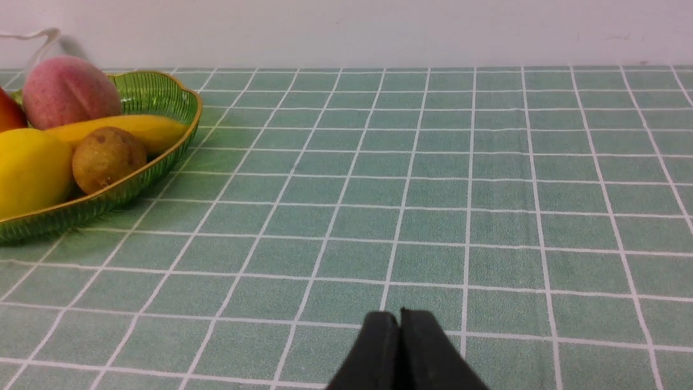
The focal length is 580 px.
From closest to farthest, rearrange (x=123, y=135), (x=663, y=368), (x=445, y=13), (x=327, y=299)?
(x=663, y=368)
(x=327, y=299)
(x=123, y=135)
(x=445, y=13)

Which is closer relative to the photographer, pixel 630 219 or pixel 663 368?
pixel 663 368

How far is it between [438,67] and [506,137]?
169 mm

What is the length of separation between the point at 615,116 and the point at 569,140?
0.061m

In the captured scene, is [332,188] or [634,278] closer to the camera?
[634,278]

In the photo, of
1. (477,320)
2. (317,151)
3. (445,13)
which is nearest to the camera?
(477,320)

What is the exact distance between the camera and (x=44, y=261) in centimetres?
41.3

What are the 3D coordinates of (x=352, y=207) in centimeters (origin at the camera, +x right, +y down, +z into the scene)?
(0.4, 0.9, 43.1)

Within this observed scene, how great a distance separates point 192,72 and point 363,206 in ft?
1.131

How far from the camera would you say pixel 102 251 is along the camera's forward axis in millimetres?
416

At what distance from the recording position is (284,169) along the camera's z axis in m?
0.485

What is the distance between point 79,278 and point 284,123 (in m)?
0.234

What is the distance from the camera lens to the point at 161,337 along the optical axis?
343 millimetres

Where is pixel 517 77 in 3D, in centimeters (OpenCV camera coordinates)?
(17.7, -12.2, 59.0)

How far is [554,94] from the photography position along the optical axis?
1.803ft

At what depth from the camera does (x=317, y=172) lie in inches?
18.74

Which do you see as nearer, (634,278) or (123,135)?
(634,278)

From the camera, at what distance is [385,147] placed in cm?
49.9

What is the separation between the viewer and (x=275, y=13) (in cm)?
63.0

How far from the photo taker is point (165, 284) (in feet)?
1.249

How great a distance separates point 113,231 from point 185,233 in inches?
2.20

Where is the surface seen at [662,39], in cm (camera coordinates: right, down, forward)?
(31.6, -15.5, 56.5)

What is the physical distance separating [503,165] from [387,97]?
0.167m
